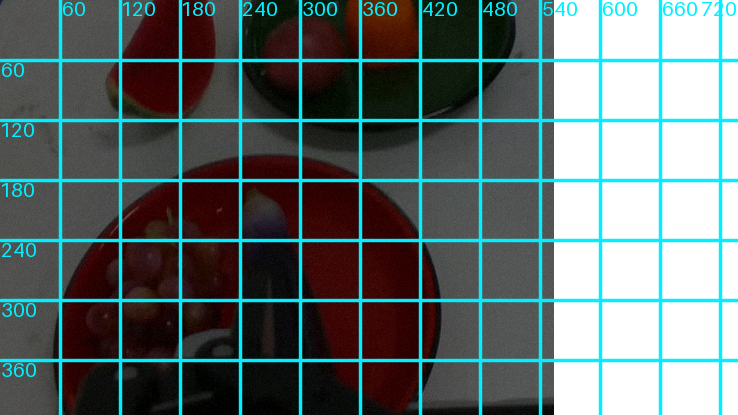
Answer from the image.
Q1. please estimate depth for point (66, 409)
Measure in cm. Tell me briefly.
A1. Its depth is about 44.9 centimeters.

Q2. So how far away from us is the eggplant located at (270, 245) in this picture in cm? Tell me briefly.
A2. 48.7 centimeters or so.

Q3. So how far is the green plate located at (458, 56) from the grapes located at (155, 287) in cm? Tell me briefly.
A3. Approximately 31.2 centimeters.

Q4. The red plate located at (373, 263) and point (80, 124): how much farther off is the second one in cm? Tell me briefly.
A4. 13.6 centimeters farther.

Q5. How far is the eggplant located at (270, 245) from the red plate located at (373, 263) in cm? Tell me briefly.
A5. Around 7.1 centimeters.

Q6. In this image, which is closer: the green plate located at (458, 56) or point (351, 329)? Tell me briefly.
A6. That's point (351, 329).

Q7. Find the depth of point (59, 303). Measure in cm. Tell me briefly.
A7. About 53.4 centimeters from the camera.

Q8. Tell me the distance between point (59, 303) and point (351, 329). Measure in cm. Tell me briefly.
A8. roughly 21.0 centimeters

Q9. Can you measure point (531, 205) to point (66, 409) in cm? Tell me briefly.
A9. Somewhere around 33.4 centimeters.

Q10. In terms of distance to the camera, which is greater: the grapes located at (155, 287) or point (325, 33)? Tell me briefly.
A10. My answer is point (325, 33).

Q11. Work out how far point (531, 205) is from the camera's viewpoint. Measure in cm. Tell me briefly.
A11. Its depth is about 51.3 centimeters.

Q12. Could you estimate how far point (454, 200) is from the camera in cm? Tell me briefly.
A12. About 52.6 centimeters.

